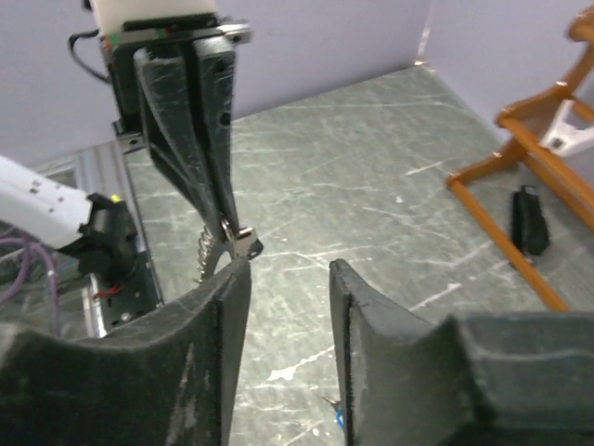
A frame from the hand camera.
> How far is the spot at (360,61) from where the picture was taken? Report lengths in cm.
84.7cm.
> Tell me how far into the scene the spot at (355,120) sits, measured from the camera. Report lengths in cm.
77.9cm.
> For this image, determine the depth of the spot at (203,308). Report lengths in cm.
9.1cm.
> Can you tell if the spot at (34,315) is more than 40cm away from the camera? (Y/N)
Y.
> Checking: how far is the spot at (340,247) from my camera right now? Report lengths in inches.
24.0in.
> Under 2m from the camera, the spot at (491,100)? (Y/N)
Y.
